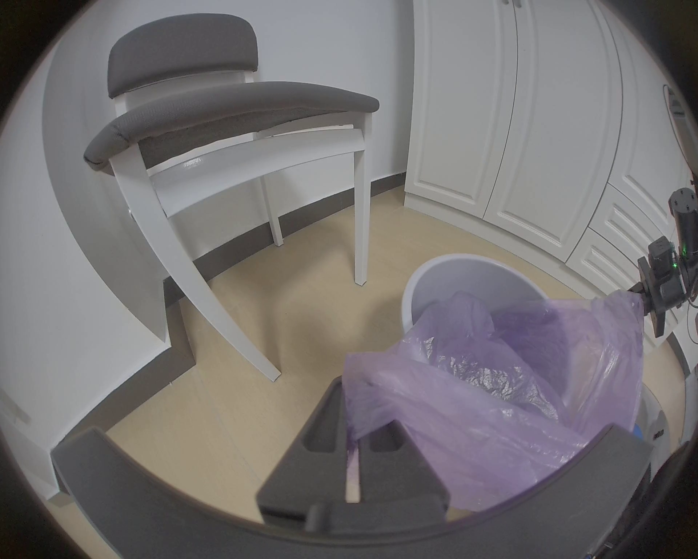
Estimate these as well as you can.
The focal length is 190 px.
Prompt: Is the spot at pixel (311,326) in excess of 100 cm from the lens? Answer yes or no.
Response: no

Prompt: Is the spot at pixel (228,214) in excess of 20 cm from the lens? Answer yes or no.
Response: yes

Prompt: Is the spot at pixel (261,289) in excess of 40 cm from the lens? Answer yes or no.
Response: yes

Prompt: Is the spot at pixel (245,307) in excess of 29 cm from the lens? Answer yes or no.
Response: yes

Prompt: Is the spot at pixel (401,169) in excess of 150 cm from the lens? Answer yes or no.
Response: no

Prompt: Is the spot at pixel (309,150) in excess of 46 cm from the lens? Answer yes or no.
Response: no

